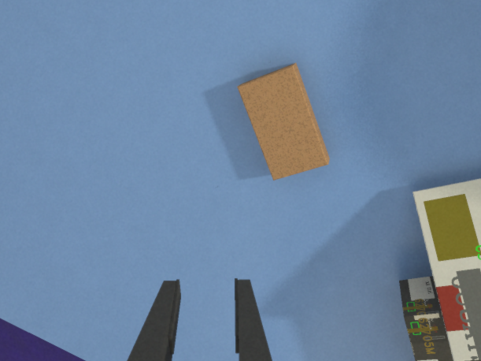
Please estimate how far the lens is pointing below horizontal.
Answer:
65 deg
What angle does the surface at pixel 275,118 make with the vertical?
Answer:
90 deg
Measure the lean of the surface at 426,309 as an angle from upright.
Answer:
0 deg
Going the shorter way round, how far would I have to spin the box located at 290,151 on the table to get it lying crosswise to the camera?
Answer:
68 deg
